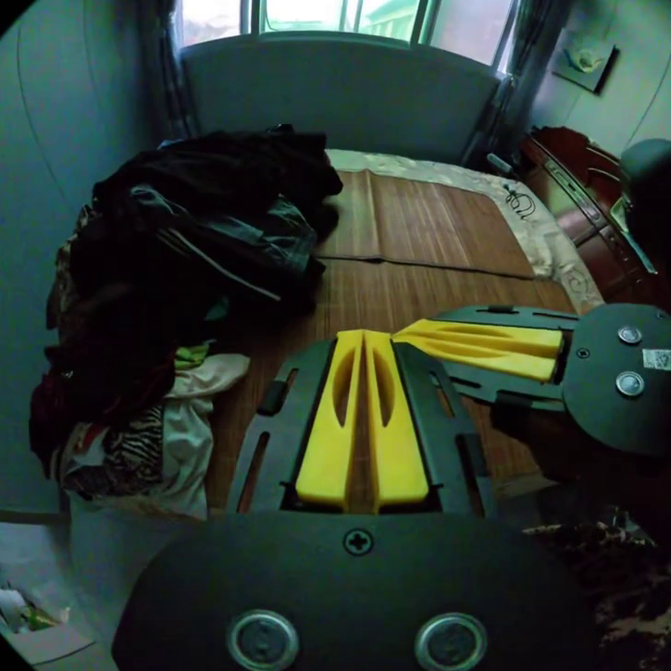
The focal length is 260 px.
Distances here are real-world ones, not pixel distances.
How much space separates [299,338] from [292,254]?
0.300 metres

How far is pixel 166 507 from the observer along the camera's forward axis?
0.636 meters

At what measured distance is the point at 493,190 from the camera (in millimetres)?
1643

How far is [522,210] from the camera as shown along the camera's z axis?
60.29 inches

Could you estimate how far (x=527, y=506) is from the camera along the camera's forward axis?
1201mm

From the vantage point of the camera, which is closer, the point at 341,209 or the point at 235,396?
the point at 235,396

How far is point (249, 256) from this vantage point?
32.07 inches

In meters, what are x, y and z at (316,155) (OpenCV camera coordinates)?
(-0.112, -0.945, 1.180)

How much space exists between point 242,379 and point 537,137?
3.104m

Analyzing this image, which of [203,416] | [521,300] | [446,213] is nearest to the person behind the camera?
[203,416]

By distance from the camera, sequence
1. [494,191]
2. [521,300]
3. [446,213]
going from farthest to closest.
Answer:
[494,191] > [446,213] > [521,300]

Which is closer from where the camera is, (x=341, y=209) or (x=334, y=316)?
(x=334, y=316)

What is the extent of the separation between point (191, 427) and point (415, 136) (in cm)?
311.5

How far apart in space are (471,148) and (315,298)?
281.7cm

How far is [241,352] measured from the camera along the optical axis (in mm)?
901

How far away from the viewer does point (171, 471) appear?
615 millimetres

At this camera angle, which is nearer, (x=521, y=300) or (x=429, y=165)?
(x=521, y=300)

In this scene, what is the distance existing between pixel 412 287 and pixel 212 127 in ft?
9.004

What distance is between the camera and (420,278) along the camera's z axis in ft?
3.679

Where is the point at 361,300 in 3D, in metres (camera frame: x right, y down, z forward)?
(0.104, -0.141, 1.039)

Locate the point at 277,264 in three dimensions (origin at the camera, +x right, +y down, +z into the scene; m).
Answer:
(-0.197, -0.238, 0.848)

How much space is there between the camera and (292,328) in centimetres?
96.1

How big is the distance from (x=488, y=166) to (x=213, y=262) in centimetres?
280.6
